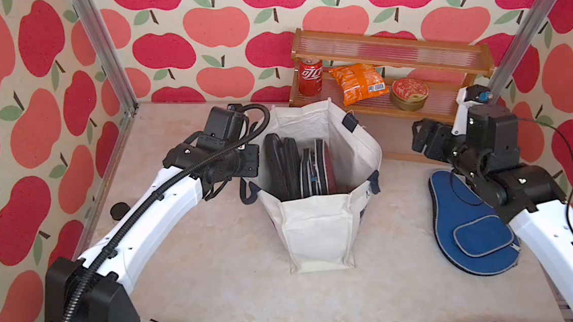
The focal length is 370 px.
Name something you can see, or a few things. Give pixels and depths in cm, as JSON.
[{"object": "red cola can", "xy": [310, 69], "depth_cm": 96.4}, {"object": "orange snack bag", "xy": [361, 82], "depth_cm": 101.3}]
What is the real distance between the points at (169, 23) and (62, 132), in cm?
40.3
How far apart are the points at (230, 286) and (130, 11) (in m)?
0.762
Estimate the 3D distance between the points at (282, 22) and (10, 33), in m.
0.629
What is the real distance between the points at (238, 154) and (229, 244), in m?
0.329
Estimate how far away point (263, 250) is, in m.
0.925
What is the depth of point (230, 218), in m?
0.967
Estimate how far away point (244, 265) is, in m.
0.915
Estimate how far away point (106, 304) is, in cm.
40.3
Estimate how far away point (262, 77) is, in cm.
119.9
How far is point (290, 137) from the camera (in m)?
0.967
